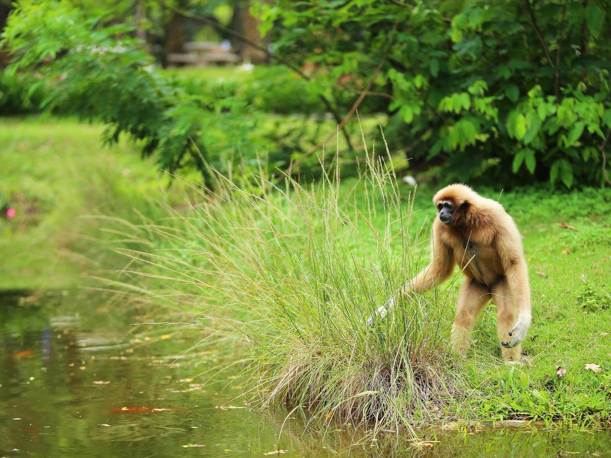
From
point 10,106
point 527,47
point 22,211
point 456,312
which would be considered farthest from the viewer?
point 10,106

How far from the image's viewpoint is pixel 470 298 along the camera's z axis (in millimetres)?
10971

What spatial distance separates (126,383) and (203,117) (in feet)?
24.7

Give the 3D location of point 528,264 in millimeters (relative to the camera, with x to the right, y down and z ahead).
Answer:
(2332, 370, 14746)

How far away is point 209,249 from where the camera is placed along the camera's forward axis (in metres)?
15.8

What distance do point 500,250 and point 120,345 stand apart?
6804 millimetres

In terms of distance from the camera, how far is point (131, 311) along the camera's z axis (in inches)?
773

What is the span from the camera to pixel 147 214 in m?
21.2

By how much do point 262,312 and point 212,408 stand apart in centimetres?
145

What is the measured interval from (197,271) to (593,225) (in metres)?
5.67

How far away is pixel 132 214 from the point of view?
21.5 m

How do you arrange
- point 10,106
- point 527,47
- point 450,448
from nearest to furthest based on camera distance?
1. point 450,448
2. point 527,47
3. point 10,106

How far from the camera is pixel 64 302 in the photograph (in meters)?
20.8

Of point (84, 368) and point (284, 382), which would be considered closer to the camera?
point (284, 382)

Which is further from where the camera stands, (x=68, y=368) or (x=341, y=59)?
(x=341, y=59)

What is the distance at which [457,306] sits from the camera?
1114 centimetres

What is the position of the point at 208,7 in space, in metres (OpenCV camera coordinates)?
(-2.81, -6.42, 40.68)

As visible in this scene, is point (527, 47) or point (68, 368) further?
point (527, 47)

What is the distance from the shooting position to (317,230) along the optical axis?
533 inches

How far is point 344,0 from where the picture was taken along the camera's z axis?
20.1m

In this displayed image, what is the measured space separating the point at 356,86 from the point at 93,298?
20.4ft

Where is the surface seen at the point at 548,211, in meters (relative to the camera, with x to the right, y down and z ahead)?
(3.08, -0.22, 17.80)

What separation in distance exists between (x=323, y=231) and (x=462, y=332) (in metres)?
1.55
